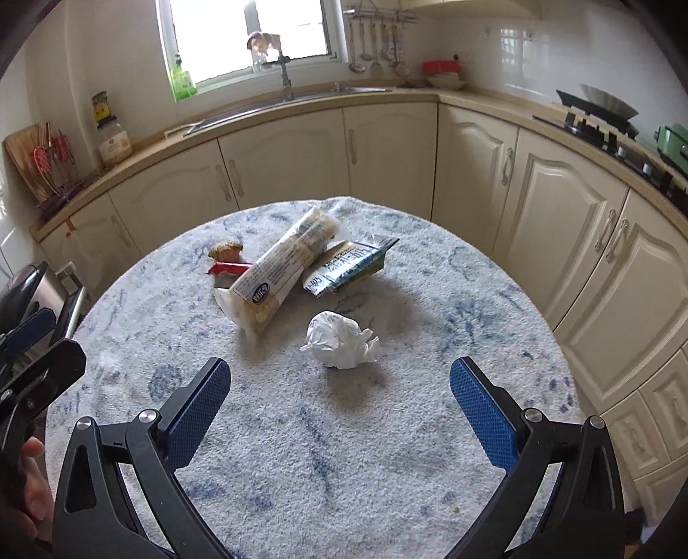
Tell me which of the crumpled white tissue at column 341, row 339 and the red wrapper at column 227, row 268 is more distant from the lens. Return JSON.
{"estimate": "red wrapper"}
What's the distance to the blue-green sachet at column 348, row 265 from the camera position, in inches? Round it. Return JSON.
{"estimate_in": 8}
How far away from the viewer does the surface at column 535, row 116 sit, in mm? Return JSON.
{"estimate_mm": 504}
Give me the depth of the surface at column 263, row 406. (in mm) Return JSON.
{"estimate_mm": 156}
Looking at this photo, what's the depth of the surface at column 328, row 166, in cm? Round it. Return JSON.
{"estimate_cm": 85}
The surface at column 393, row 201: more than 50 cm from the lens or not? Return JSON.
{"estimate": true}
